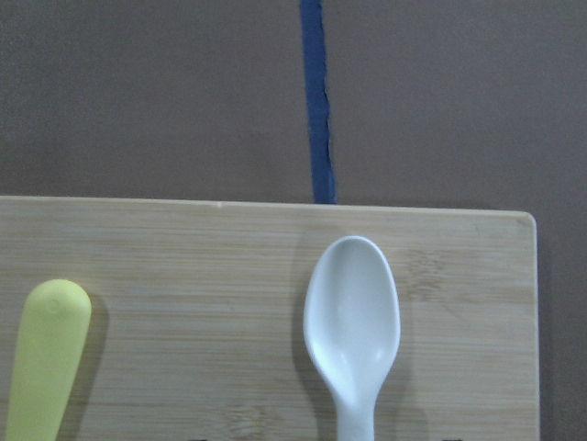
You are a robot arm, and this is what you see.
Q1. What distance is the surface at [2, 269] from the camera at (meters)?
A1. Around 0.154 meters

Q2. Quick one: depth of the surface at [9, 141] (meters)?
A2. Around 0.173 meters

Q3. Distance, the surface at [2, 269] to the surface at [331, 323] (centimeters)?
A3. Around 12.0 centimeters

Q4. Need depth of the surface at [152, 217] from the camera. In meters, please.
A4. Around 0.157 meters

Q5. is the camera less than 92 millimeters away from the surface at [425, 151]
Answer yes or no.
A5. No

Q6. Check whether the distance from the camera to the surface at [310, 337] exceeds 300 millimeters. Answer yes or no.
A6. No

